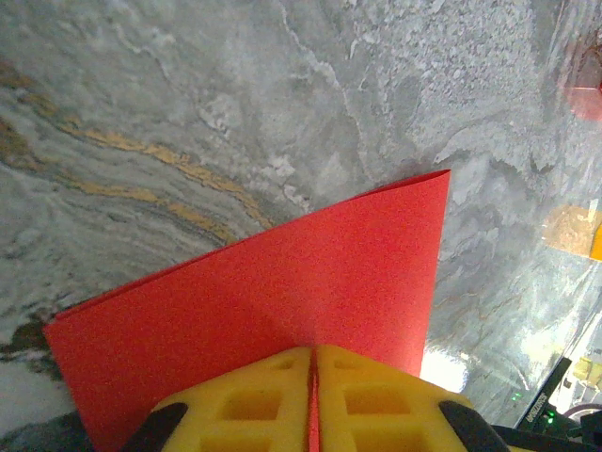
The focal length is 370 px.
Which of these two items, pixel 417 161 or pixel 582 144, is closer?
pixel 417 161

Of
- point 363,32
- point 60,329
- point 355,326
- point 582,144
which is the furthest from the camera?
point 582,144

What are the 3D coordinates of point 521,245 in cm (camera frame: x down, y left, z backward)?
(1.0, -11.1, -18.9)

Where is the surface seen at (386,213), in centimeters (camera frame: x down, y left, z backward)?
(-0.3, -2.0, -9.4)

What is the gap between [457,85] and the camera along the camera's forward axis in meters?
0.10

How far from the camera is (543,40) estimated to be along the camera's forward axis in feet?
0.43

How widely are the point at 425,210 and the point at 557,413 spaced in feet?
1.32

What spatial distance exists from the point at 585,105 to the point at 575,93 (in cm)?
2.4

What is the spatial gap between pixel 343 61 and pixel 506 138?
9.3 centimetres

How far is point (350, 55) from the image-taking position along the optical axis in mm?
73

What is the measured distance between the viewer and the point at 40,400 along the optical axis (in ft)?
0.17

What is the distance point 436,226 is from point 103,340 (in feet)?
0.31

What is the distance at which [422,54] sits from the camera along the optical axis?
0.291ft

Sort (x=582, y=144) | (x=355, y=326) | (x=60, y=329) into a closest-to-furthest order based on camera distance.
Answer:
(x=60, y=329)
(x=355, y=326)
(x=582, y=144)

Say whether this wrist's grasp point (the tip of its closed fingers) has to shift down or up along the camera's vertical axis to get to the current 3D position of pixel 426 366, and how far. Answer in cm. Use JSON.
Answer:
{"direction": "down", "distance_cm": 2.2}

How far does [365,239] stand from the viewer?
0.299 feet

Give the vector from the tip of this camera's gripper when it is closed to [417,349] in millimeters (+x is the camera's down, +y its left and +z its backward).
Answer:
(8, -38, -36)

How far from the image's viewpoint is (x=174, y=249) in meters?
0.06

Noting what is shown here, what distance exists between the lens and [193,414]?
60mm

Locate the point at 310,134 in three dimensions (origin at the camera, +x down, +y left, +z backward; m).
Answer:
(-0.018, -0.001, -0.072)

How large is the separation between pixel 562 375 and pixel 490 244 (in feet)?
1.21

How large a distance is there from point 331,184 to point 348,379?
40 millimetres

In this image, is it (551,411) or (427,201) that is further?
(551,411)

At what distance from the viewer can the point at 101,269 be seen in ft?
0.17

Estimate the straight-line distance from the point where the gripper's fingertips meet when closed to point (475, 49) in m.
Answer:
0.10

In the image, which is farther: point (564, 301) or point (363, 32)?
point (564, 301)

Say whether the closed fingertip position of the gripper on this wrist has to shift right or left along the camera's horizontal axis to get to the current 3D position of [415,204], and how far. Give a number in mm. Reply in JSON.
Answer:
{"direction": "right", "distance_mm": 29}
